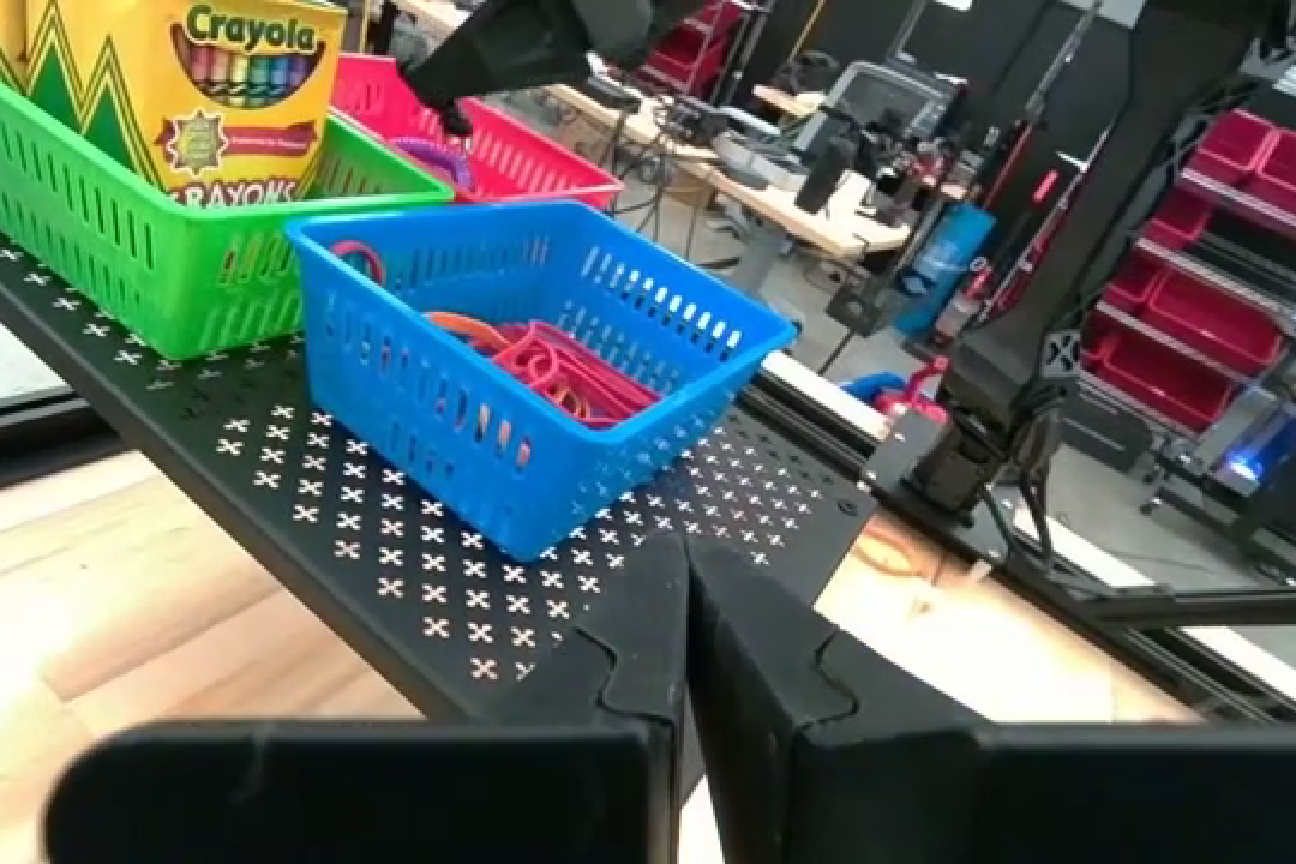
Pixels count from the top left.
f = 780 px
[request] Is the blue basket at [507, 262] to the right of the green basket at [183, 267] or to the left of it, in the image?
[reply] Right
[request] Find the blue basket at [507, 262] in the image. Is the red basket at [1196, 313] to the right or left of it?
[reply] Right
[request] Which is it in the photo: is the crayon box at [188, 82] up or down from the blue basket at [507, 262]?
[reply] Up
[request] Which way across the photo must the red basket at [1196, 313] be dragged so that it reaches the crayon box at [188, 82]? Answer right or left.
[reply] Left
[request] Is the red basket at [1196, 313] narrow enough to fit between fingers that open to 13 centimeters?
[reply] No
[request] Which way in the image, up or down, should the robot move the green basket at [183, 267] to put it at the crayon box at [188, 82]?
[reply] Up
